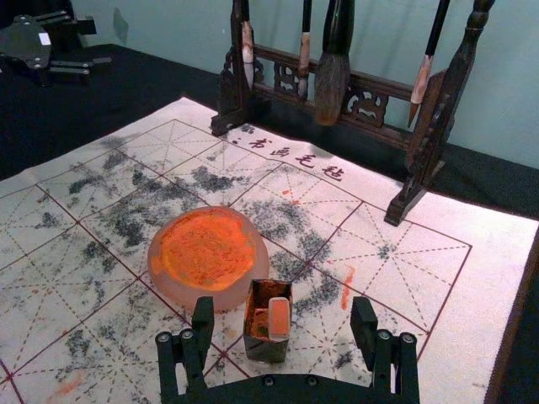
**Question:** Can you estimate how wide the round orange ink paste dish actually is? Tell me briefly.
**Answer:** That'd be about 3.4 inches.

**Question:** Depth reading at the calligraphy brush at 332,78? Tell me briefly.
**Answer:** About 11.4 inches from the camera.

